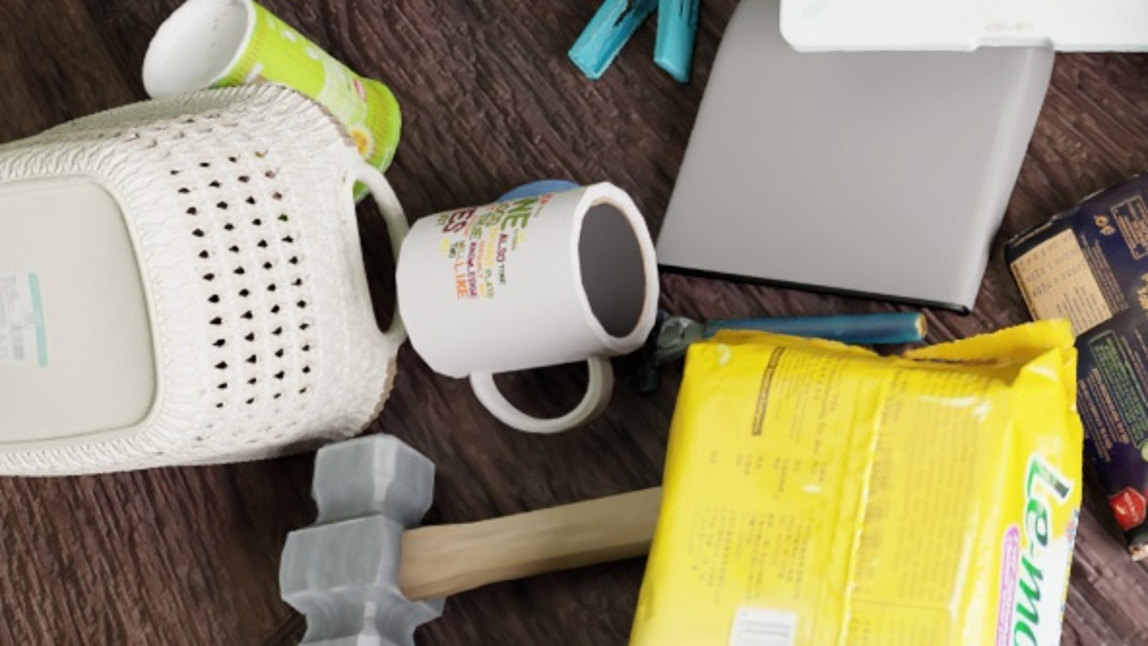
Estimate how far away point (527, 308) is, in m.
0.75
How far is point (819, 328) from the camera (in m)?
0.76
